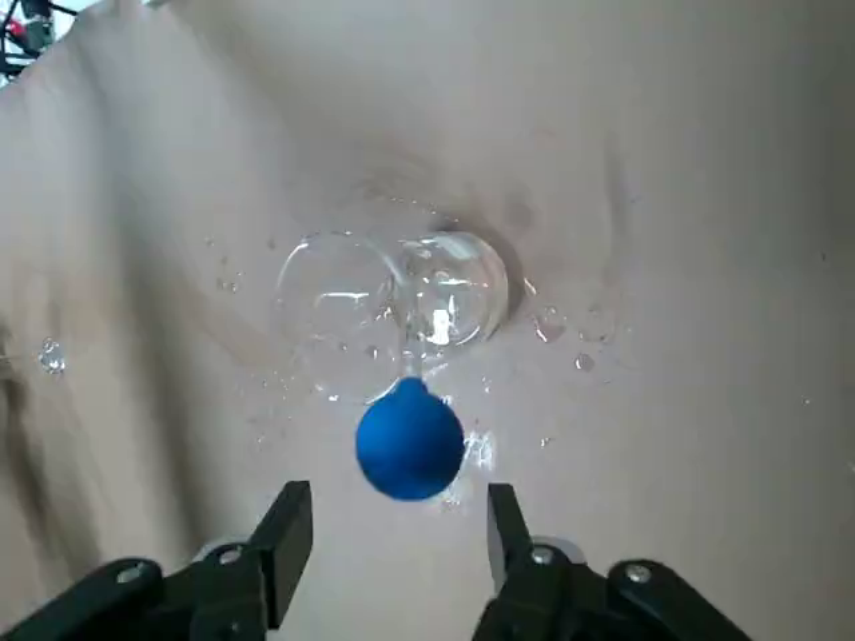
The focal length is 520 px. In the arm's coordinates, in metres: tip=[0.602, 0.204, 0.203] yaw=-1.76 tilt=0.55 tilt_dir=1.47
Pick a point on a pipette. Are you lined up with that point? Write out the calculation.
Pipette: at (409, 442)
Going straight down, the gripper lands at: (402, 502)
Error right in the picture ~ 0.001 m
Error up in the picture ~ 0.020 m
Picture right, in the arm's axes = (cos(yaw), sin(yaw)) = (cos(-1.76), sin(-1.76)) = (-0.188, -0.982)
Picture up, in the arm's axes = (-sin(yaw), cos(yaw)) = (0.982, -0.188)
Move = error right * picture right + error up * picture up = 0.001 * (-0.188, -0.982) + 0.020 * (0.982, -0.188) = (0.019, -0.005) m
New position = tip + move = (0.602, 0.204) + (0.019, -0.005) = (0.621, 0.199) m
Length of the move = sqrt(0.019**2 + (-0.005)**2) = 0.01965 m
Lined up (within 0.02 m)? 0.01965 < 0.02, so yes
